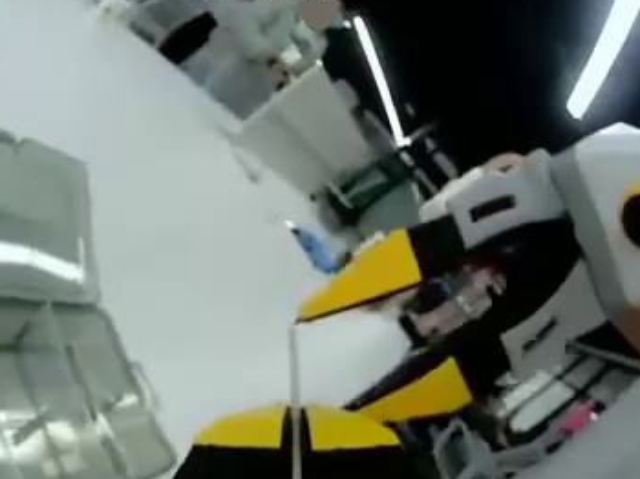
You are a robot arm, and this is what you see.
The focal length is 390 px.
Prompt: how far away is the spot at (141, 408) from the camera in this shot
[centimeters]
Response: 20.7 centimeters

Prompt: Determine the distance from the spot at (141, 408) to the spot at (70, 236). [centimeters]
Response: 13.2 centimeters

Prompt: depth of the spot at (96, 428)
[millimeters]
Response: 163 millimeters

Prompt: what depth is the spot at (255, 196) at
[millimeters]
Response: 1011 millimeters

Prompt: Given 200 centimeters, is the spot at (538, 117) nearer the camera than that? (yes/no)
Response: No

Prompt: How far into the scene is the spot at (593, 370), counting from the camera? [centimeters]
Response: 382.0 centimeters

